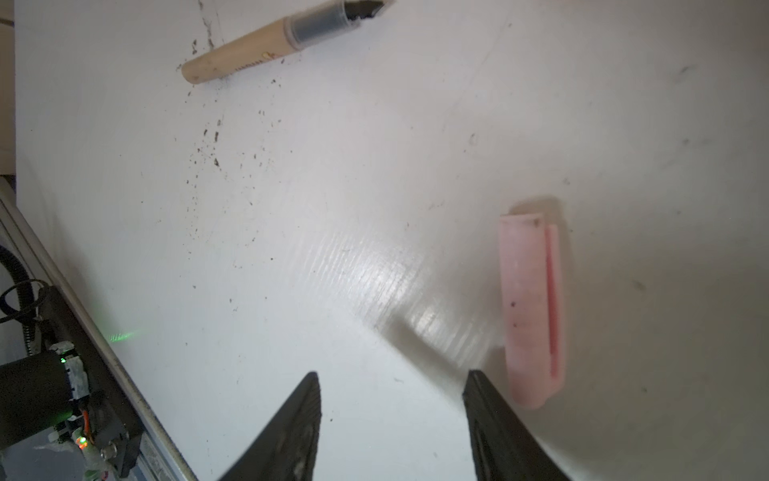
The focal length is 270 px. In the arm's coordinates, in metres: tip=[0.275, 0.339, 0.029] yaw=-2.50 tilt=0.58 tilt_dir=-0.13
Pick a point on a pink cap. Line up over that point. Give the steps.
Pink cap: pixel (530, 308)
Where the gripper would land: (411, 358)
Offset right in the picture ≈ 0.044 m
Offset up in the picture ≈ 0.027 m
Picture right, in the arm's axes = (cos(yaw), sin(yaw)) = (cos(-2.50), sin(-2.50)) = (-0.801, -0.598)
Picture up, in the arm's axes = (-sin(yaw), cos(yaw)) = (0.598, -0.801)
Move = offset right · picture right + offset up · picture up = 0.044 · (-0.801, -0.598) + 0.027 · (0.598, -0.801) = (-0.019, -0.048) m
Target = tip + move = (0.275, 0.339) + (-0.019, -0.048) = (0.256, 0.291) m
Length of the move = √((-0.019)² + (-0.048)²) = 0.052 m
Lined up before moving (within 0.02 m)? 0.052 ≥ 0.02, so no
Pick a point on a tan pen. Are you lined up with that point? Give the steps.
Tan pen: pixel (266, 46)
Where the gripper would land: (411, 358)
Offset right in the picture ≈ -0.065 m
Offset up in the picture ≈ 0.126 m
Picture right, in the arm's axes = (cos(yaw), sin(yaw)) = (cos(-2.50), sin(-2.50)) = (-0.801, -0.598)
Picture up, in the arm's axes = (-sin(yaw), cos(yaw)) = (0.598, -0.801)
Move = offset right · picture right + offset up · picture up = -0.065 · (-0.801, -0.598) + 0.126 · (0.598, -0.801) = (0.127, -0.062) m
Target = tip + move = (0.275, 0.339) + (0.127, -0.062) = (0.402, 0.277) m
Length of the move = √(0.127² + (-0.062)²) = 0.141 m
Lined up (within 0.02 m)? 0.141 ≥ 0.02, so no
